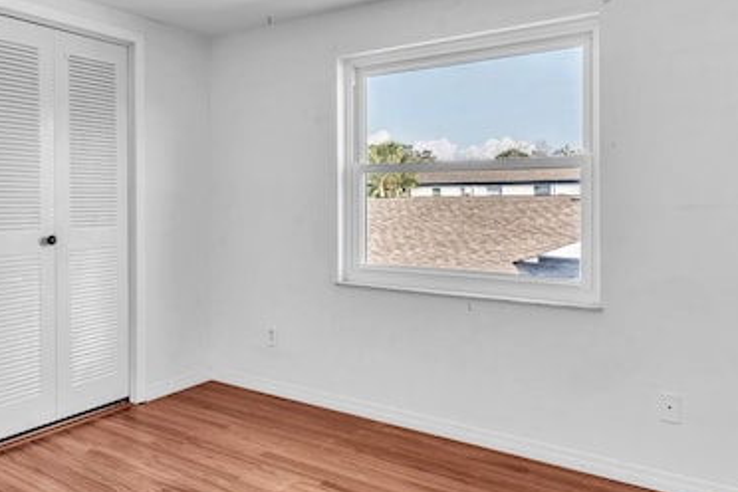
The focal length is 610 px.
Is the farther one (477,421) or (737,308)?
(477,421)

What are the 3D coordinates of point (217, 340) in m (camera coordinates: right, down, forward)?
(-1.03, 0.63, 4.06)

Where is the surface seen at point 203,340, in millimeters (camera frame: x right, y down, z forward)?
(-1126, 631, 4057)

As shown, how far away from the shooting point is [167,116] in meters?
3.68

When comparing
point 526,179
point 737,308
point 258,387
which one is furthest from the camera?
point 258,387

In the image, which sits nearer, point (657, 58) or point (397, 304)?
point (657, 58)

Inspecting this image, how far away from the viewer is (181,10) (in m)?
3.37

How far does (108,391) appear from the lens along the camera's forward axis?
3.47 m

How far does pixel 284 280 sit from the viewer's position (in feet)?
12.4

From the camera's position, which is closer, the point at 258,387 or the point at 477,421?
the point at 477,421

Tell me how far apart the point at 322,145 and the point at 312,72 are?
447mm

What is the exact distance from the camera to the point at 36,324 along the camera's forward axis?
3.05 m

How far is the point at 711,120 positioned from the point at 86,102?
3.02 m

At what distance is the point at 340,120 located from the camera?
3528 millimetres

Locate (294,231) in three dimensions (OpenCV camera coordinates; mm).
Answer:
(-467, -96, 3720)

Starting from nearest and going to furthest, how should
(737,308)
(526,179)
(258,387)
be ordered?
(737,308) → (526,179) → (258,387)

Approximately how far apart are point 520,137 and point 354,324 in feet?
4.49

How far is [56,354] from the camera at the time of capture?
3.17 m

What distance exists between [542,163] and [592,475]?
1.42 m

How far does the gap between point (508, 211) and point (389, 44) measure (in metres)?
1.10

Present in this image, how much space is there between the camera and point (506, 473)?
112 inches

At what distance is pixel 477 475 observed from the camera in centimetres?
283

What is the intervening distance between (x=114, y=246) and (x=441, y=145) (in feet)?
6.43
